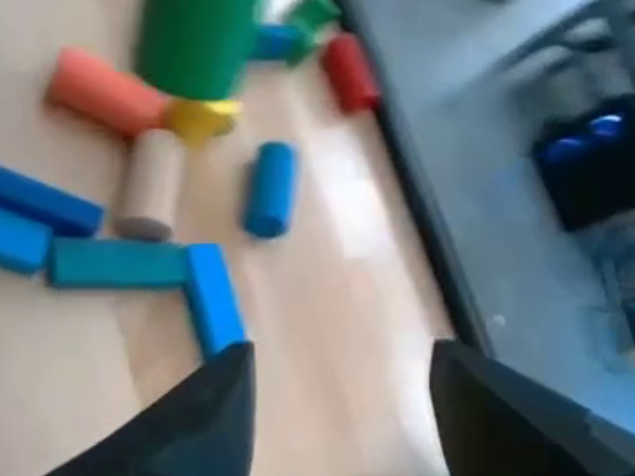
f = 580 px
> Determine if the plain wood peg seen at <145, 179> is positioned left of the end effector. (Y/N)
Y
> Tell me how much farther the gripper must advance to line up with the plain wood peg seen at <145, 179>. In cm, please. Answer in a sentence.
The axial distance from the jaws to the plain wood peg seen at <145, 179> is 22.4 cm.
